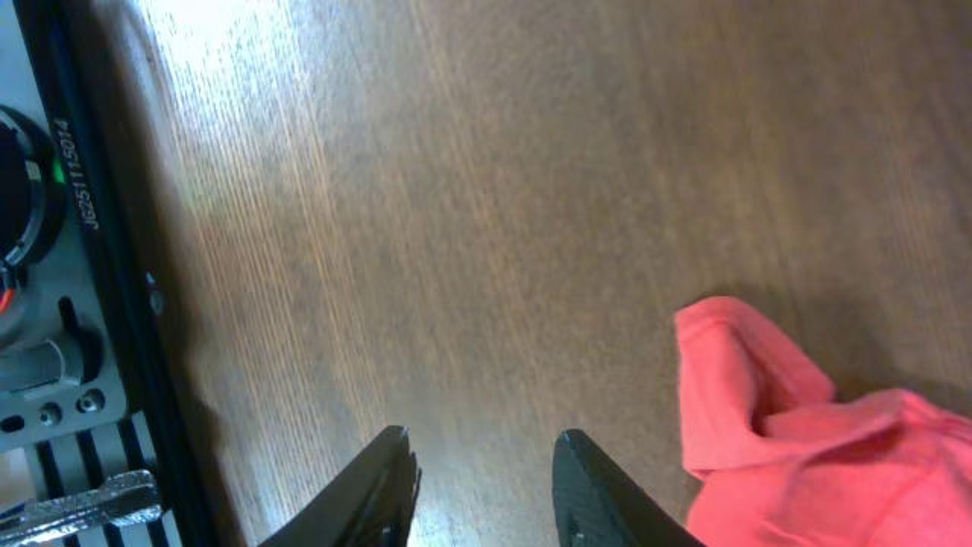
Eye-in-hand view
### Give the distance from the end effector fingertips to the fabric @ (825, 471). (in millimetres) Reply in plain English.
approx 147 mm

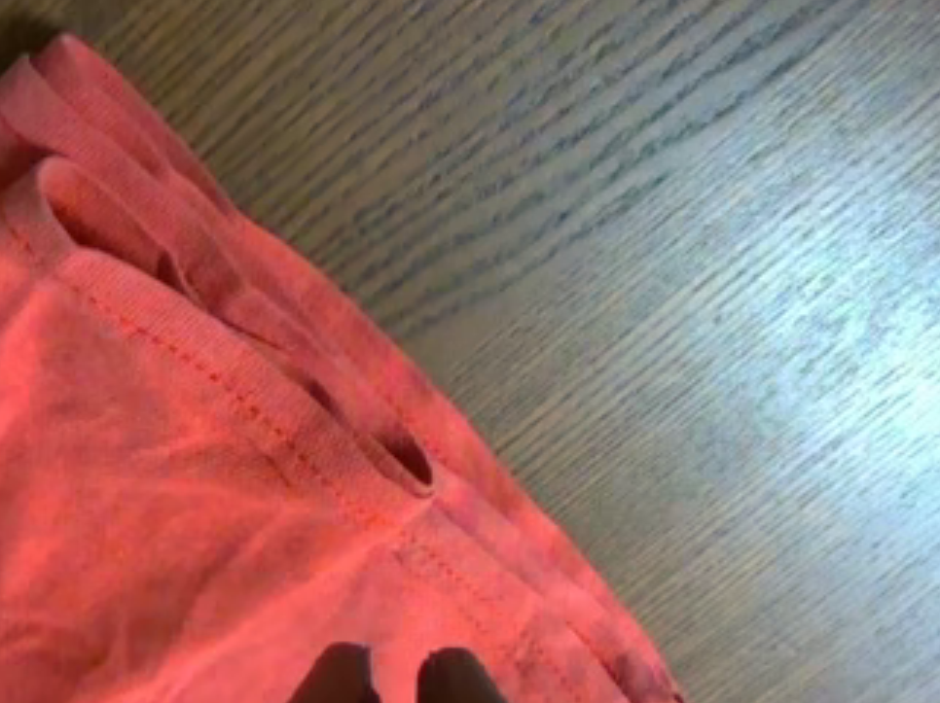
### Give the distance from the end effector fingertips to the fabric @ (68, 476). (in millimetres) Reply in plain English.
approx 99 mm

